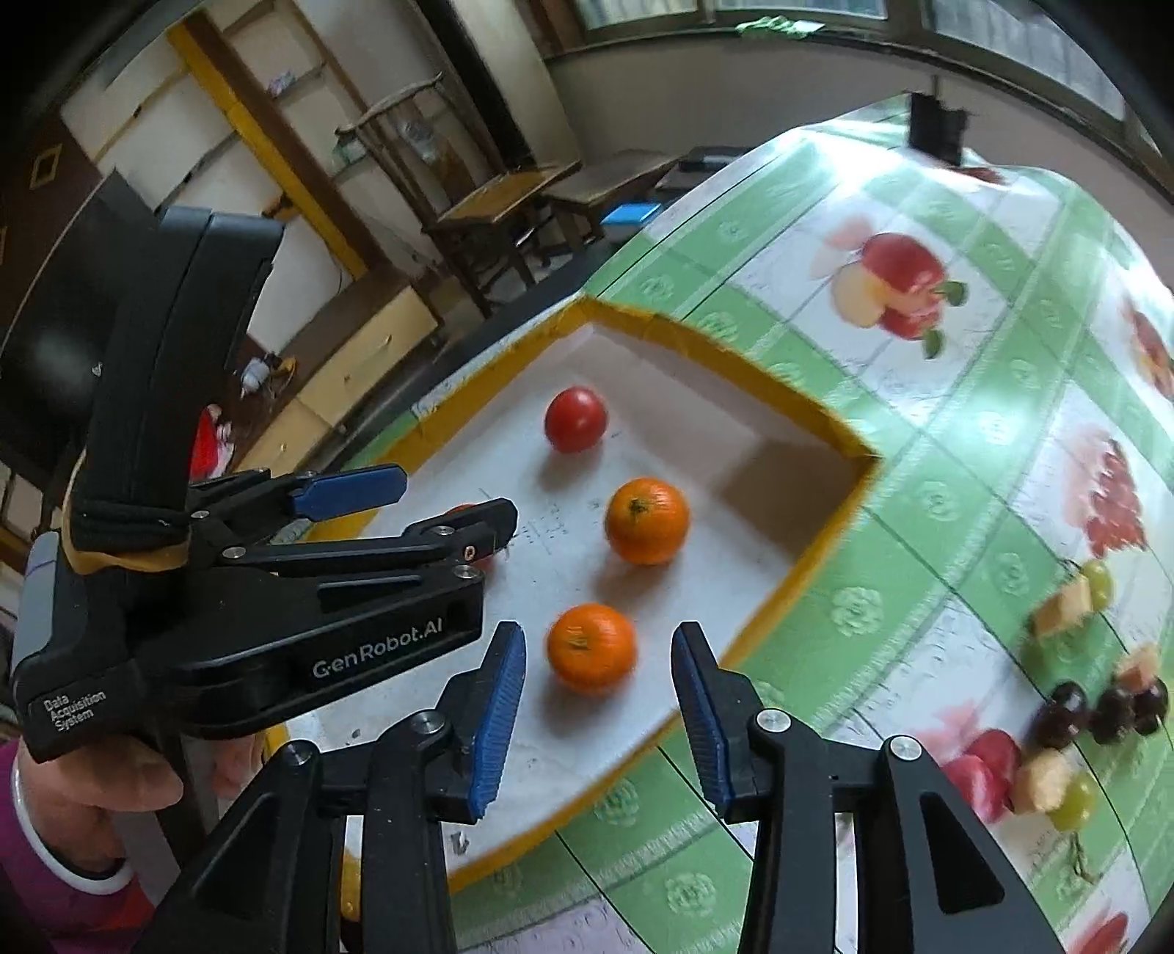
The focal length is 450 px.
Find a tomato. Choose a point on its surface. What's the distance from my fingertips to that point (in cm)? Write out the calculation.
Where the fingertips would meet: at (594, 645), depth ≈ 12.9 cm
Tomato: at (577, 415), depth ≈ 21.1 cm
Forward = object depth - fingertip depth = 21.1 - 12.9 = 8.2 cm
Right of the fingertips ≈ -0.8 cm
Down from the fingertips ≈ -8.6 cm
Straight-line distance = sqrt(forward^2 + right^2 + down^2) = sqrt(8.2^2 + (-0.8)^2 + (-8.6)^2) = 11.9 cm
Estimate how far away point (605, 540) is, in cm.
20.8
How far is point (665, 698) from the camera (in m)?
0.17
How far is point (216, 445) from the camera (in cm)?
133.2
